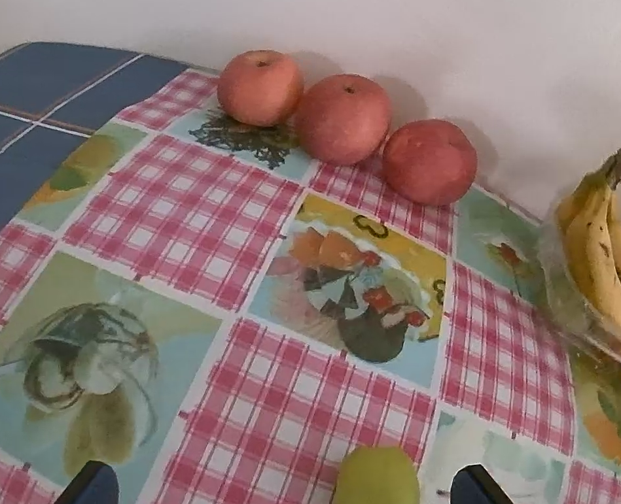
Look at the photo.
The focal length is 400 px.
[INFO] the spot at pixel (x=300, y=391) observed depth: 20 centimeters
[INFO] the spot at pixel (x=21, y=118) z distance from camera: 28 centimeters
[INFO] the spot at pixel (x=258, y=80) camera distance: 30 centimeters
[INFO] spatial distance the spot at pixel (x=120, y=129) to the spot at pixel (x=433, y=304): 27 centimeters
[INFO] the spot at pixel (x=263, y=473) distance from lens: 16 centimeters
[INFO] depth at the spot at pixel (x=311, y=189): 30 centimeters
